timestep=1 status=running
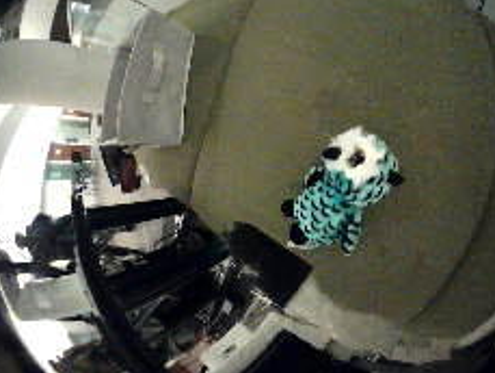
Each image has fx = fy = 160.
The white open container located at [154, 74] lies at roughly 28.5 cm from the camera.
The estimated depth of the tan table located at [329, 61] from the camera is 18.7 cm.
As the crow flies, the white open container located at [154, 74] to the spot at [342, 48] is 38.2 cm.
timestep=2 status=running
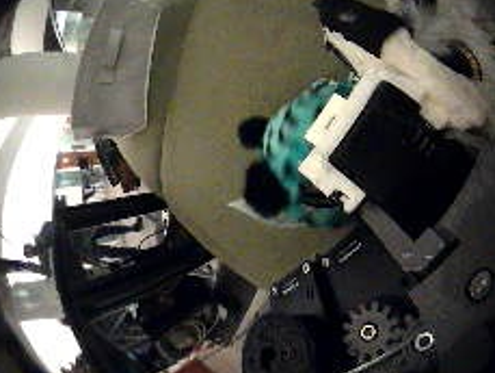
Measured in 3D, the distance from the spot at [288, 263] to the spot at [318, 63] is 19.6 cm.
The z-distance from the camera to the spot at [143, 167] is 38.2 cm.
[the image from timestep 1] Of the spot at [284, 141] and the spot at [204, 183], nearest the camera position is the spot at [284, 141].
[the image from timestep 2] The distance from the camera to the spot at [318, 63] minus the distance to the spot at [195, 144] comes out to -11.5 cm.
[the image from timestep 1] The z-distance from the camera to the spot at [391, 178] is 11.4 cm.
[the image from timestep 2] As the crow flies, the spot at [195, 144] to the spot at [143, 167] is 25.7 cm.
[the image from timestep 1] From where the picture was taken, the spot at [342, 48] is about 17.0 cm away.
